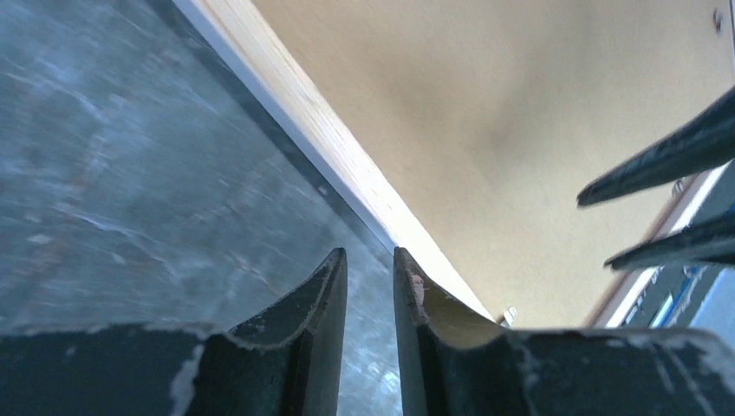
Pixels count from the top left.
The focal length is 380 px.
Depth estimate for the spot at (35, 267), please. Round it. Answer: 12 centimetres.
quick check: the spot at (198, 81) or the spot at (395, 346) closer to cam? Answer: The spot at (198, 81).
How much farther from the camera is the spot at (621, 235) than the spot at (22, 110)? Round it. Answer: 17 centimetres.
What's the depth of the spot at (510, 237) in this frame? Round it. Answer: 21 centimetres.
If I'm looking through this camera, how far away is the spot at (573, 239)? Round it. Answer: 24 centimetres.
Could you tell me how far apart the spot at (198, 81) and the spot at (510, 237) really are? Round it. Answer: 17 centimetres.
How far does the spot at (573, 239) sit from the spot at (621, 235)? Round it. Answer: 6 centimetres.
